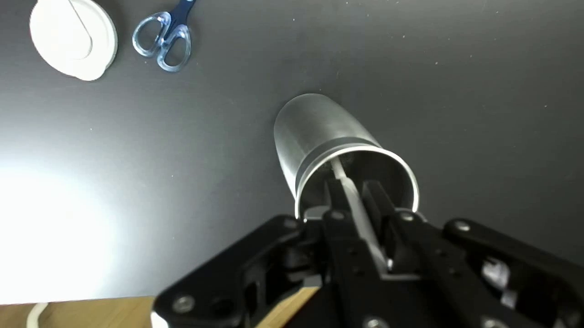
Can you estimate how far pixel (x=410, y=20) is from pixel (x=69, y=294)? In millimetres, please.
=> 604 millimetres
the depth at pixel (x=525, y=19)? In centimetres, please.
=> 42.0 centimetres
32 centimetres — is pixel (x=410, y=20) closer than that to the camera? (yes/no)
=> no
